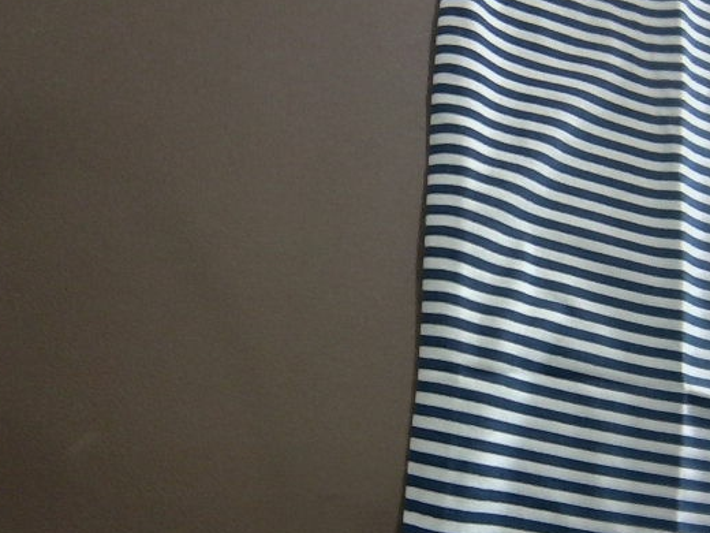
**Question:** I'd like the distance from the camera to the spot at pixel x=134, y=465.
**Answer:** 15.8 centimeters

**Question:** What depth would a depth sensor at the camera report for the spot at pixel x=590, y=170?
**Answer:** 19.9 centimeters

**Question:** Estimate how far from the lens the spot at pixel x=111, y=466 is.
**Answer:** 15.7 centimeters

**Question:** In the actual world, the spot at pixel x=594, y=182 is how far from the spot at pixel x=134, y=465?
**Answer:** 15.6 centimeters

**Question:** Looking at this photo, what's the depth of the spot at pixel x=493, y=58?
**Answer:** 19.9 centimeters

